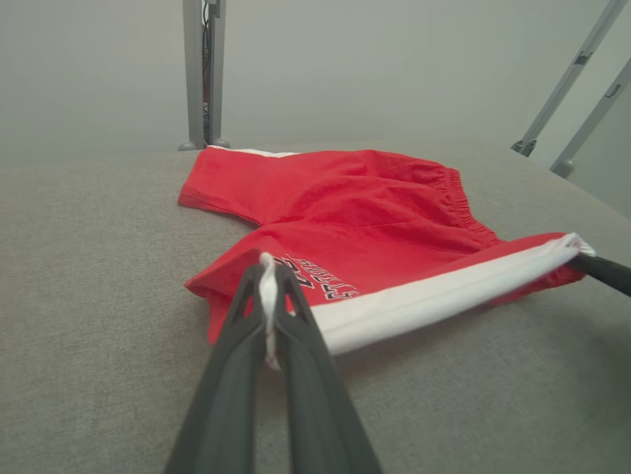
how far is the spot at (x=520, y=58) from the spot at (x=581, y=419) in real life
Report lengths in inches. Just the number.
36.7
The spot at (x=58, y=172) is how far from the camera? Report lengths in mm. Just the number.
317
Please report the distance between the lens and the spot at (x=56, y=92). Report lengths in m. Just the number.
0.497
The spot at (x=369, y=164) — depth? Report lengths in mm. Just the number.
381
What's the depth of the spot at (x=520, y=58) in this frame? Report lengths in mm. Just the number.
882
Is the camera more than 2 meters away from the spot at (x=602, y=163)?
No
